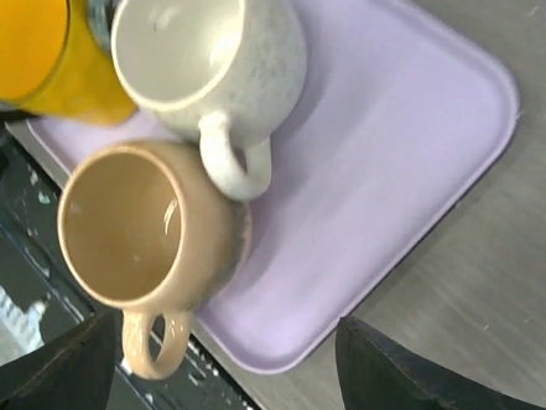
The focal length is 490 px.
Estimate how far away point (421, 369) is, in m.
0.096
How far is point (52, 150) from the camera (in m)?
0.392
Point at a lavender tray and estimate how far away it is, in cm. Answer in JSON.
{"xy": [406, 112], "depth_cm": 26.8}
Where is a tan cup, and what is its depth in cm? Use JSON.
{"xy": [154, 240], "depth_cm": 31.4}
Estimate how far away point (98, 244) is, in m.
0.286
